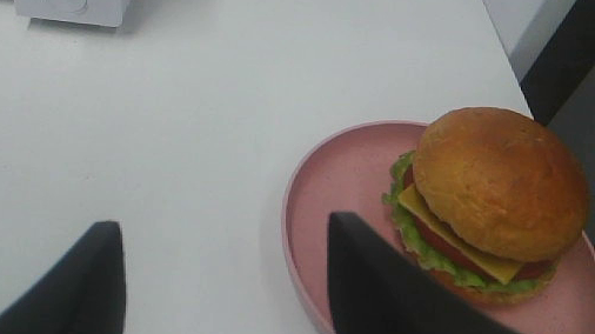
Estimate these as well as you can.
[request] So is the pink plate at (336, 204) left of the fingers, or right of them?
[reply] right
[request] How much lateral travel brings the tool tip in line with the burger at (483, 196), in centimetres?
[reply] right: 15.8
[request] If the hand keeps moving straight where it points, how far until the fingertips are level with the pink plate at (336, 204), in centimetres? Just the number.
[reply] 26.3
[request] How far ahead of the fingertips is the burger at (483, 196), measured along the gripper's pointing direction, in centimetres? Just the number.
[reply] 19.8
